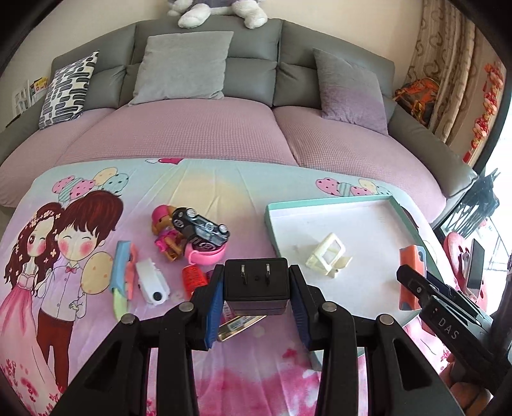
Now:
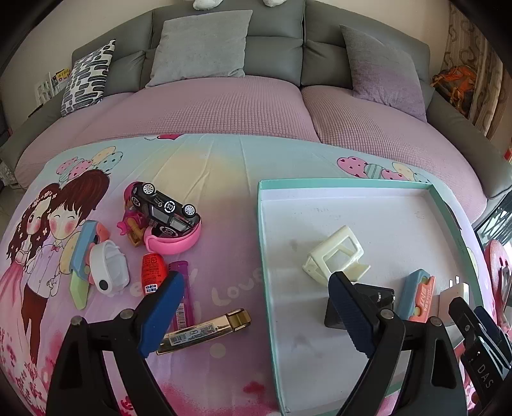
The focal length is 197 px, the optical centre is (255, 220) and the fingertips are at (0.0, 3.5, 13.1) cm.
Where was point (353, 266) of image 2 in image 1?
[339, 259]
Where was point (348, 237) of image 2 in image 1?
[334, 240]
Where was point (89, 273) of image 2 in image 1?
[129, 289]
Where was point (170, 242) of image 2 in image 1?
[210, 254]
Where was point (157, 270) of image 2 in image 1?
[200, 278]
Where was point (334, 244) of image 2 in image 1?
[326, 246]
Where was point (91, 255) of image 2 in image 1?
[139, 272]
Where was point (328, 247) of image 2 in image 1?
[323, 248]
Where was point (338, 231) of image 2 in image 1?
[327, 236]
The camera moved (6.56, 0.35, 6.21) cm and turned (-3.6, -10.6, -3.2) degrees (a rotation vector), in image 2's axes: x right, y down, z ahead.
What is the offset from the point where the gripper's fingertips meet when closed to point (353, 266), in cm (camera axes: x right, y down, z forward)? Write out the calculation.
Same point in image 1: (339, 259)
Lens distortion: large, but it has little effect on this depth
With the camera's turn undone = (339, 259) rotated by (3.6, 10.6, 3.2) degrees = (383, 256)
Parallax in x = 383 − 353 = 30 px
Pixels from centre = 383 − 255 = 128 px
Depth = (focal length × move right − pixels from centre × move ahead) / parallax = (197 × 6.56 − 128 × 6.21) / 30 = (1292.32 − 794.88) / 30 = 497.44 / 30 = 16.6 cm
Right of the camera ≈ 9.3 cm
Down from the camera ≈ 4.3 cm
From the fingertips = (right, down, depth) − fingertips = (9.3, 4.3, 16.6) − (0.0, 3.5, 13.1) = (9.3, 0.8, 3.5) cm
Between the fingers? no
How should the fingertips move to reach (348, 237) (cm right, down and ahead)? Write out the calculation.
Same point in image 1: (334, 240)
Lens distortion: small
With the camera's turn undone = (334, 240) rotated by (3.6, 10.6, 3.2) degrees = (379, 235)
Parallax in x = 379 − 348 = 31 px
Pixels from centre = 379 − 255 = 124 px
Depth = (focal length × move right − pixels from centre × move ahead) / parallax = (197 × 6.56 − 124 × 6.21) / 31 = (1292.32 − 770.04) / 31 = 522.28 / 31 = 16.8 cm
Right of the camera ≈ 8.7 cm
Down from the camera ≈ 1.6 cm
From the fingertips = (right, down, depth) − fingertips = (8.7, 1.6, 16.8) − (0.0, 3.5, 13.1) = (8.7, -1.9, 3.7) cm
Between the fingers? no
